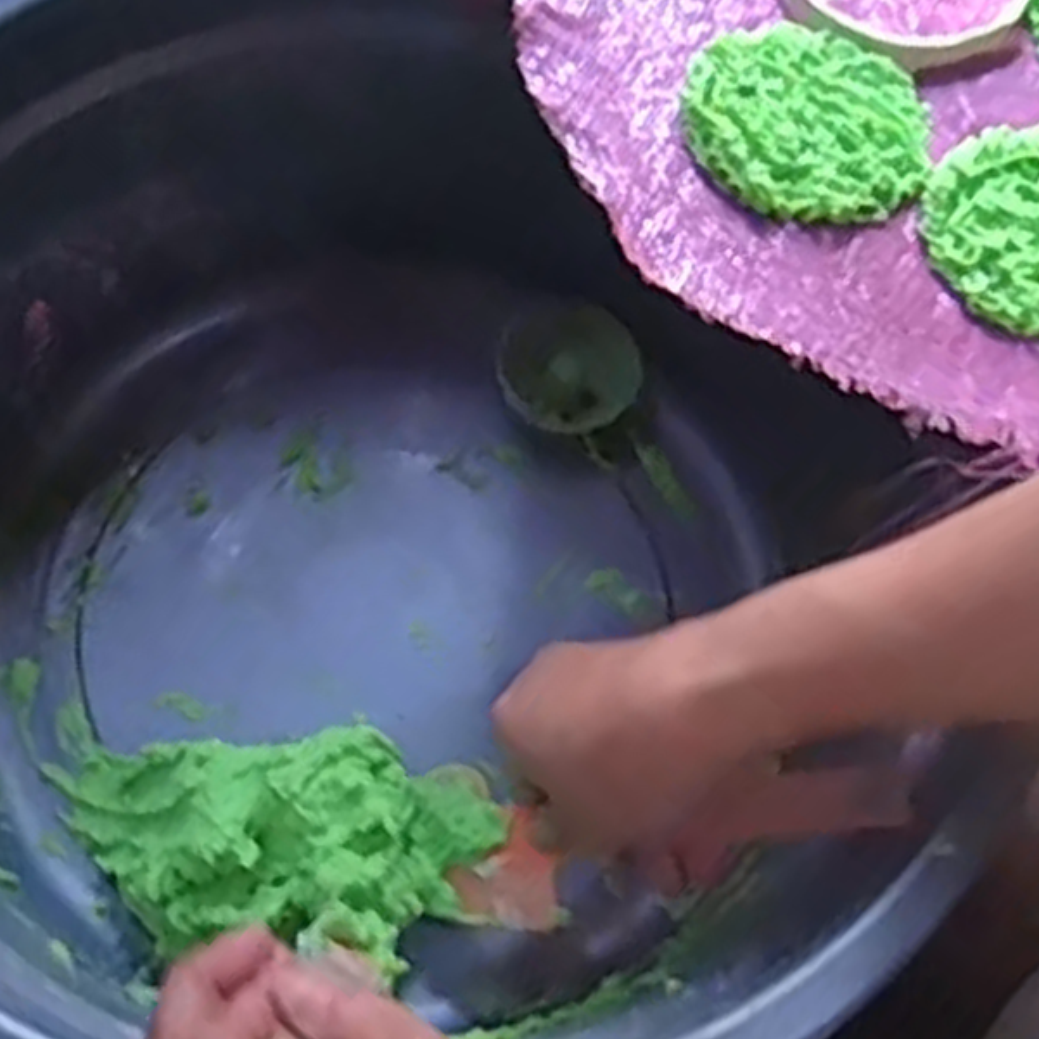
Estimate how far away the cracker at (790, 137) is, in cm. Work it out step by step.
Edges: (679, 124), (929, 124)
Physical size ≈ 7.9 cm
Size in pixels = 929 − 679 = 250 px
Focal length ≈ 1320 px
Distance = focal length × physical size ÷ size in pixels = 1320 × 7.9 ÷ 250 = 41.7 cm
